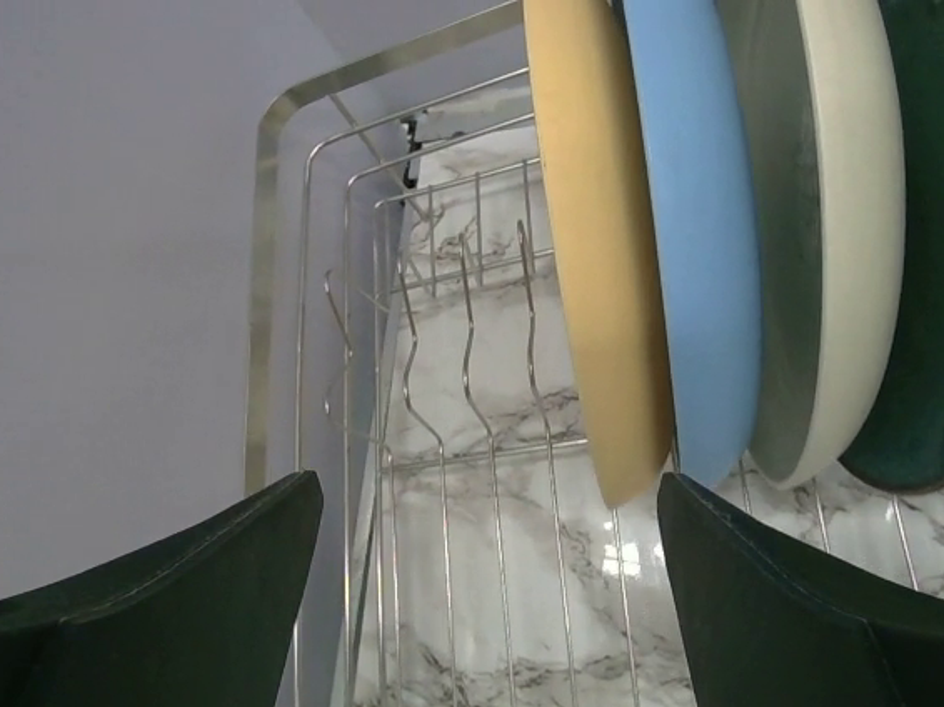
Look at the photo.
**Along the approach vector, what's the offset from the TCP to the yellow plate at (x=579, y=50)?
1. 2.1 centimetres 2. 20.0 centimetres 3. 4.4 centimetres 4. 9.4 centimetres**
4. 9.4 centimetres

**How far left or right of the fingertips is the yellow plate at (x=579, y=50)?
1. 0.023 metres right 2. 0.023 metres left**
1. 0.023 metres right

